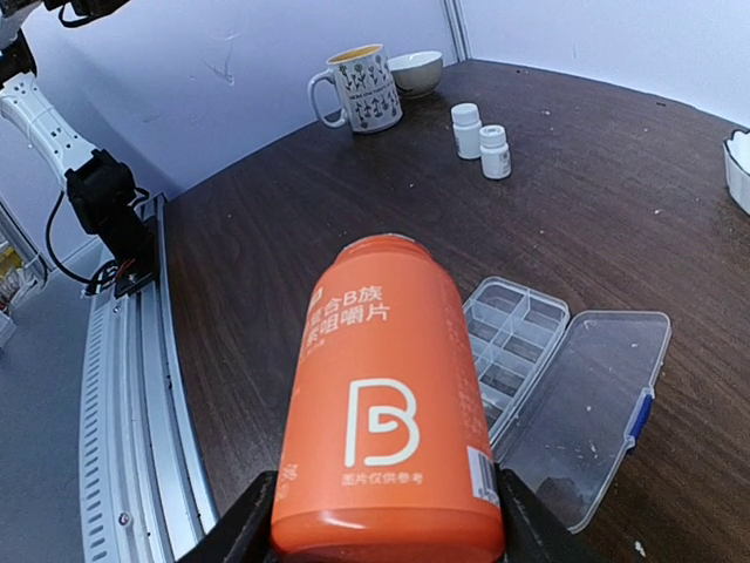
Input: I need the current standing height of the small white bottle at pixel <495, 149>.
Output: about 50 millimetres
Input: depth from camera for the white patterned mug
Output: about 500 millimetres
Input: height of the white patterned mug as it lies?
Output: about 118 millimetres
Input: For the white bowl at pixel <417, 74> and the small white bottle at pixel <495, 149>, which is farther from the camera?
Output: the white bowl
